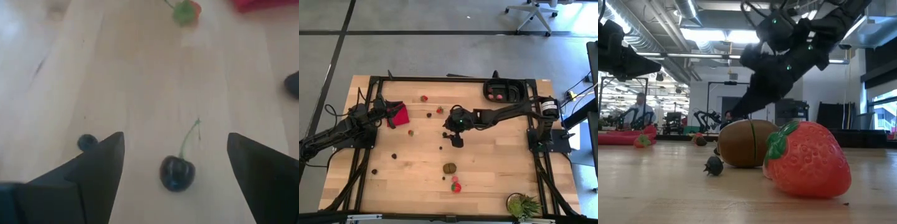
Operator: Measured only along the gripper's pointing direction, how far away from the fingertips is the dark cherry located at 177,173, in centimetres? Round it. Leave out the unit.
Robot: 3
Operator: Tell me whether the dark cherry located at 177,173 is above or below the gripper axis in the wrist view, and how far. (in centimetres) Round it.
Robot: 4 down
